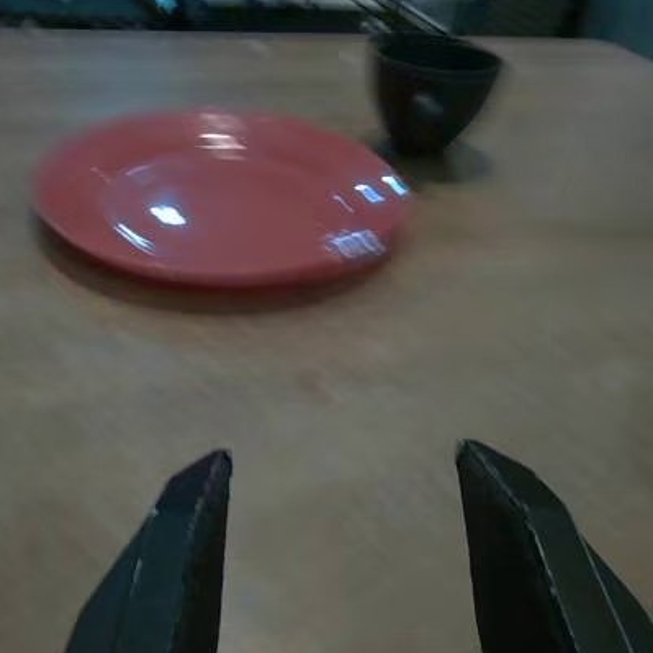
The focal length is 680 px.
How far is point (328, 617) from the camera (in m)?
0.20
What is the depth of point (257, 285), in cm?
32.1
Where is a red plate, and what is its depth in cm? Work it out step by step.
Position in the image: (223, 198)
Opposite edges: (36, 183), (404, 214)
Size in the image = √((404 - 36)² + (214 - 183)²) = 369 px
Physical size ≈ 20.6 cm
Distance from the camera = focal length · physical size / size in the image = 680 · 20.6 / 369 = 38.0 cm
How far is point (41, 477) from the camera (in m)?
0.23
